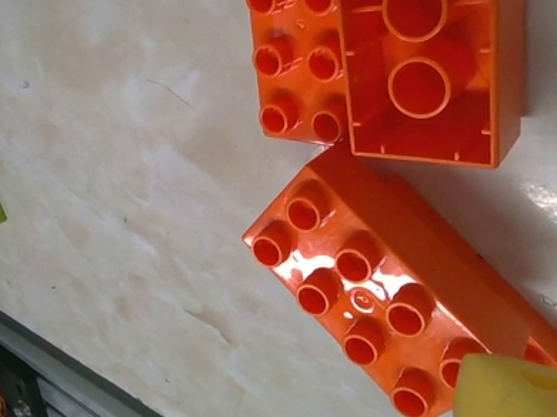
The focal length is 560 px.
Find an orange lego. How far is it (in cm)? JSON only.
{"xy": [367, 257], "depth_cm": 12.3}
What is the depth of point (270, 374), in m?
0.222
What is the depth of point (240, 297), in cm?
21.4
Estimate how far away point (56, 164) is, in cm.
26.0
